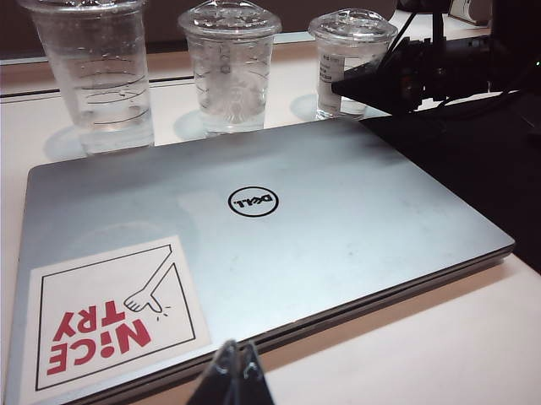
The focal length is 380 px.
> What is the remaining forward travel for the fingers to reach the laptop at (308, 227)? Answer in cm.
17.5
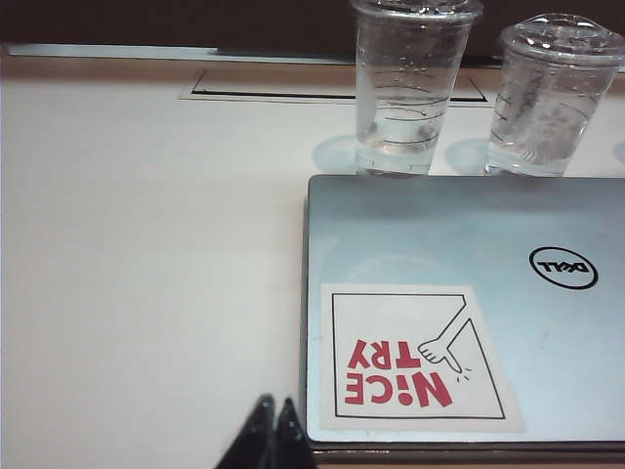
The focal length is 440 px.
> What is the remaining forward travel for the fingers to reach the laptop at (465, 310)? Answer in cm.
13.5
